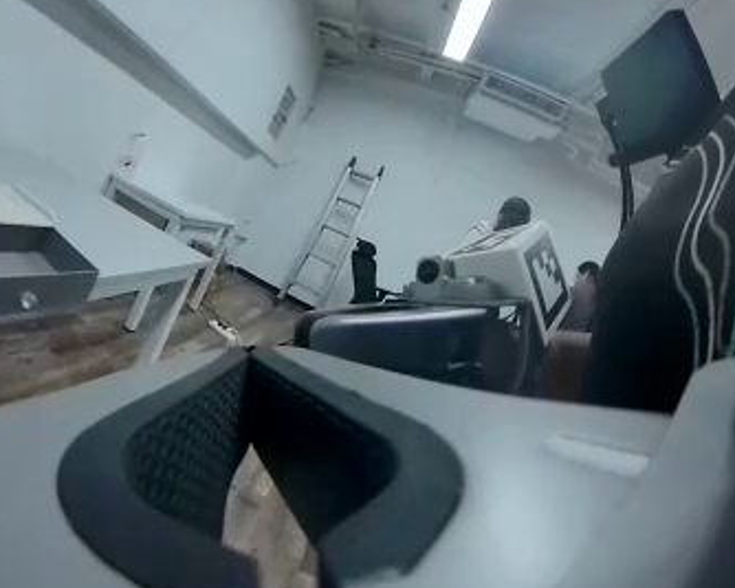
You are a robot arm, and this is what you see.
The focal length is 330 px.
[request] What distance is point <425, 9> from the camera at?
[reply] 8.1 feet.
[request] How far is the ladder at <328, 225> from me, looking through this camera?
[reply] 12.6 feet.
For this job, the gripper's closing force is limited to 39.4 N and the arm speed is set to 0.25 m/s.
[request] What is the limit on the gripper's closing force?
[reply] 39.4 N
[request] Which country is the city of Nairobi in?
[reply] Kenya
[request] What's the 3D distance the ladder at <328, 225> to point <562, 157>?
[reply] 10.1 feet.
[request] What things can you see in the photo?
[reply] A gripper, white tables, an open drawer or tray, a ladder, a black chair, a dark screen, a ceiling light, a marker block and people.
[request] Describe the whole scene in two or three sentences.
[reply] This is a tilted, wide-angle view of a white-walled room with a wood-look floor, seen past a pale gripper with dark textured pads. White tables stand on the left, a ladder leans on the far wall, and people are partly visible on the right. A device with a black-and-white square marker sits beyond the gripper, and a dark screen is at the upper right.
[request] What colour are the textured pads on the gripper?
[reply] Black or dark grey
